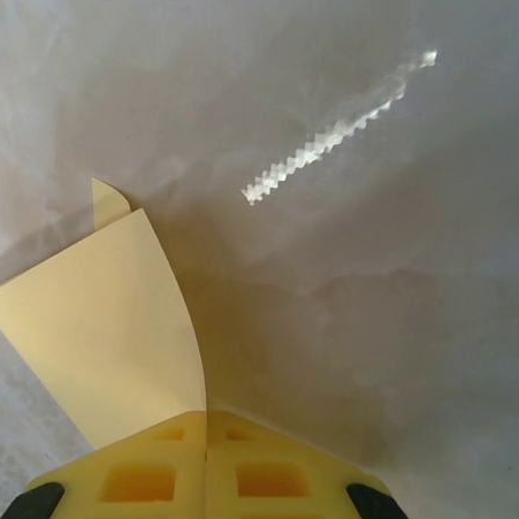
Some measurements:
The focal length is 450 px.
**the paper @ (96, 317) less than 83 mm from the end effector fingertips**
yes

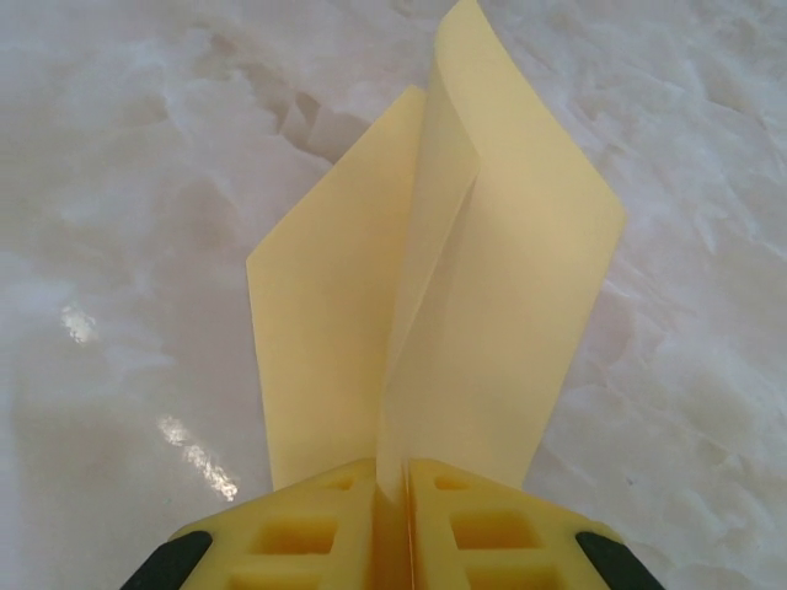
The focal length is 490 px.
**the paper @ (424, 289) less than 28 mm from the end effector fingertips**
no

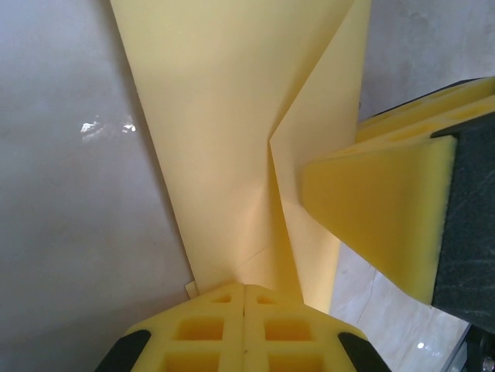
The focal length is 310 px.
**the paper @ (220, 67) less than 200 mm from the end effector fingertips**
yes

